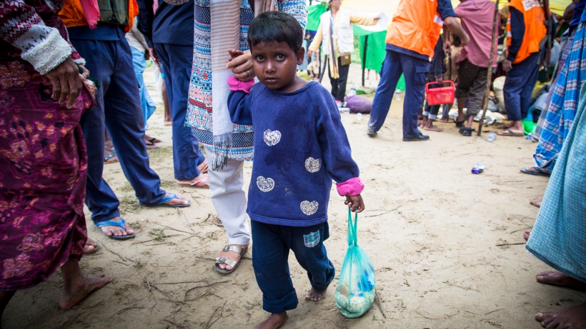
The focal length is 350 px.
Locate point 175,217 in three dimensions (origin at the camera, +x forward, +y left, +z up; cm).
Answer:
(289, 96, -44)

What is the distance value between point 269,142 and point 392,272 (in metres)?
1.21

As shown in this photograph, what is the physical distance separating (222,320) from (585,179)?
74.2 inches

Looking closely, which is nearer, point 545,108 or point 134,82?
point 134,82

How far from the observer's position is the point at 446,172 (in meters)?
3.88

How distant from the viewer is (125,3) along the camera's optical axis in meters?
2.39

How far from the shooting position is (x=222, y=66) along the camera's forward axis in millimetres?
1765

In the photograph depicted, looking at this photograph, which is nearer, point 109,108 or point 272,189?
point 272,189

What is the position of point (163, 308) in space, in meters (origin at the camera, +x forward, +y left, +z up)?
(1.89, 0.69, -0.77)

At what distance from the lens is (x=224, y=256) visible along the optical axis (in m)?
2.23

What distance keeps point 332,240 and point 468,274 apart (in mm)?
869

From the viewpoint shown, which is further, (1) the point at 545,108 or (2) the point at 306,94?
(1) the point at 545,108

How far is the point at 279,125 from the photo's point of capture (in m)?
1.48

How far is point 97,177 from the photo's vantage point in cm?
247

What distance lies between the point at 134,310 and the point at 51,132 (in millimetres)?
992

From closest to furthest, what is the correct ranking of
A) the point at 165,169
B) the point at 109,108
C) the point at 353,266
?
the point at 353,266 < the point at 109,108 < the point at 165,169

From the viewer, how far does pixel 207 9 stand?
1879 mm

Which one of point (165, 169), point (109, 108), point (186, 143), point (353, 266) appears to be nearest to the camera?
point (353, 266)

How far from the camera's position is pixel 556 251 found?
1.84 metres

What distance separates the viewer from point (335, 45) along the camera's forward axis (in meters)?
7.14

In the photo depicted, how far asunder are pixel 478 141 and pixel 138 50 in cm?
500

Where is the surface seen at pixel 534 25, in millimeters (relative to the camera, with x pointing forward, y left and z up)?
(5285, -3600, 2074)

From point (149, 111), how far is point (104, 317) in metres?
3.53
